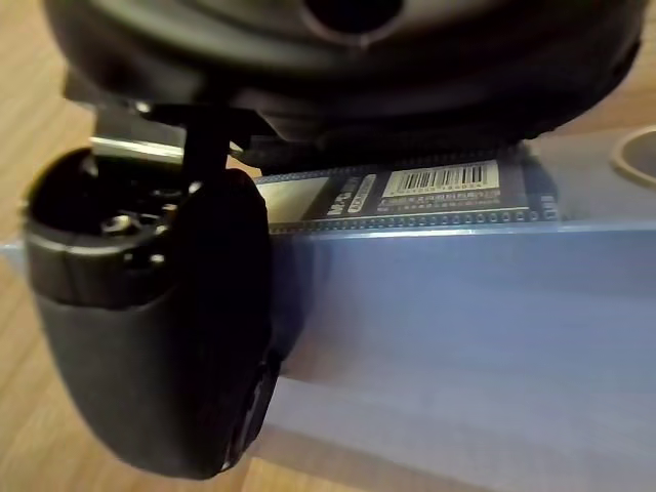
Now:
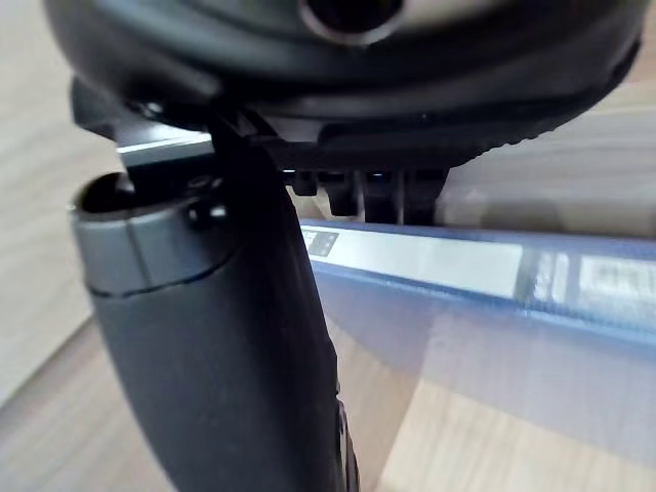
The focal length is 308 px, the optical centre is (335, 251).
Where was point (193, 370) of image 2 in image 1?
moved
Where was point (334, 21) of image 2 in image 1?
on the gripper
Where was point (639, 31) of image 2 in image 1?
on the gripper
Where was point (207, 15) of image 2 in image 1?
on the gripper
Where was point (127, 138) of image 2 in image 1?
moved
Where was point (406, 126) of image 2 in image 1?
on the gripper
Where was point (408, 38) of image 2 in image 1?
on the gripper
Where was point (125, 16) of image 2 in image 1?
on the gripper
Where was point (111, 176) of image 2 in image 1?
on the gripper
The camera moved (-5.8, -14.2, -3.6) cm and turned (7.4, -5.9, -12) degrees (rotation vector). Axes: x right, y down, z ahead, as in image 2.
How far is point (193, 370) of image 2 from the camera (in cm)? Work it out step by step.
Match in image 1: it moved, so can't triangulate
Estimated depth ≈ 5.0 cm
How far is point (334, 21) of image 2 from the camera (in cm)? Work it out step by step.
Match in image 1: it moves with the camera, so can't triangulate
Estimated depth ≈ 3.8 cm
